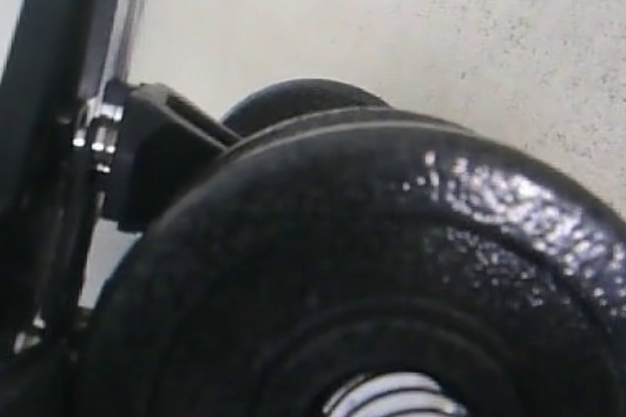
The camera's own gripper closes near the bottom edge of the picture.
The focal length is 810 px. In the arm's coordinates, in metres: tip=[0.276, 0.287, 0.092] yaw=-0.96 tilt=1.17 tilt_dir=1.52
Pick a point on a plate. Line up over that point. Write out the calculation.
Plate: at (382, 314)
Where the gripper would land: (392, 394)
Error right in the image ≈ 0.013 m
Error up in the image ≈ 0.010 m
Image right, in the arm's axes = (cos(yaw), sin(yaw)) = (cos(-0.96), sin(-0.96)) = (0.574, -0.819)
Image up, in the arm's axes = (-sin(yaw), cos(yaw)) = (0.819, 0.574)
Move = error right * image right + error up * image up = 0.013 * (0.574, -0.819) + 0.010 * (0.819, 0.574) = (0.016, -0.005) m
Target = tip + move = (0.276, 0.287) + (0.016, -0.005) = (0.292, 0.282) m
Distance to move = sqrt(0.016^2 + (-0.005)^2) = 0.017 m
Already lined up (within 0.02 m)? 0.017 < 0.02, so yes
